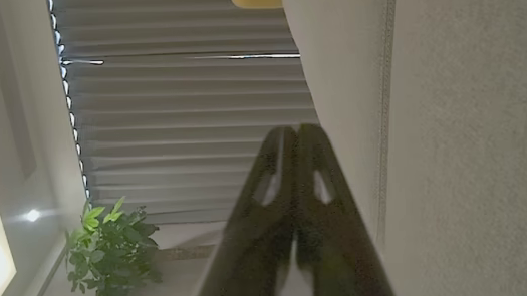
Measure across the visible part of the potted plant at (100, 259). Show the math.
True span ~ 69.3 cm
Edge pixels: (71, 285), (145, 222)
Span in the image = sqrt((145 - 71)**2 + (285 - 222)**2) = 97 px
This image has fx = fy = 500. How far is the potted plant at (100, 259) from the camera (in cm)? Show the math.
Distance from the camera = focal length * true span / span in the image = 500 * 69.3 / 97 = 357.2 cm
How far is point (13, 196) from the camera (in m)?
3.721
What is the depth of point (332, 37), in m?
0.836
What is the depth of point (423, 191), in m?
0.327
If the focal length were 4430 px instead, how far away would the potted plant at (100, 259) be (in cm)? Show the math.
Distance from the camera = focal length * true span / span in the image = 4430 * 69.3 / 97 = 3164.9 cm
